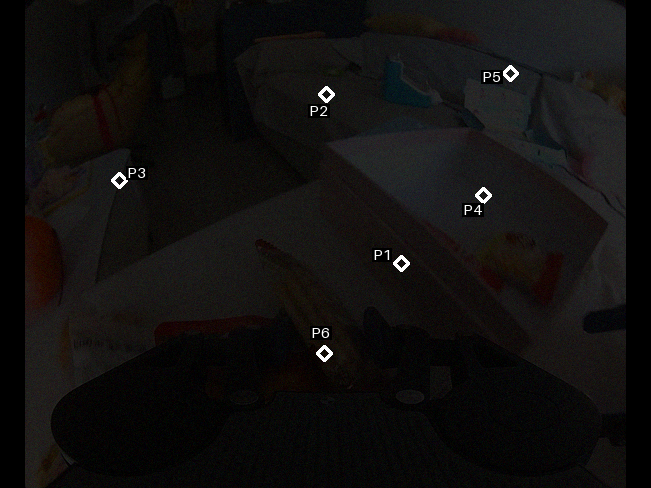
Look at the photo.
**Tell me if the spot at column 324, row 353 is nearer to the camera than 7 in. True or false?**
true

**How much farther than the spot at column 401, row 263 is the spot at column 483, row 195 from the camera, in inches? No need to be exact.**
It's 5 in deeper.

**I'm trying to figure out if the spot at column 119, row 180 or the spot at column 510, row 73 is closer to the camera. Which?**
The spot at column 119, row 180 is in front.

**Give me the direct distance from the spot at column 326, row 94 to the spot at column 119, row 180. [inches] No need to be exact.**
It's about 29 in.

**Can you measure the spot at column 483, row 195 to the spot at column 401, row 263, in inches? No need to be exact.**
About 8 in apart.

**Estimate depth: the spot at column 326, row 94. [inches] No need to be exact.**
Depth: 36 in.

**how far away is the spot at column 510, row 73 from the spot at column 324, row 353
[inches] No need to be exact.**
It comes to 45 in.

